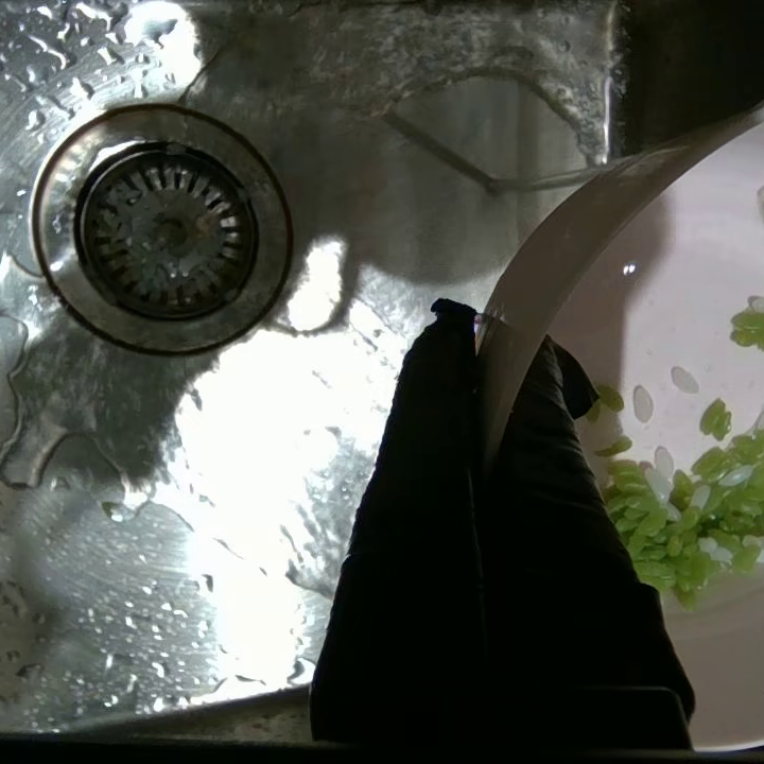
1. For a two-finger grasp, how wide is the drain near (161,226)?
11.3 cm
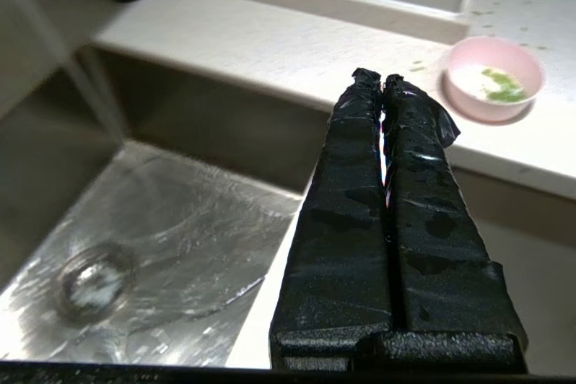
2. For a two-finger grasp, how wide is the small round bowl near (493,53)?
11.6 cm
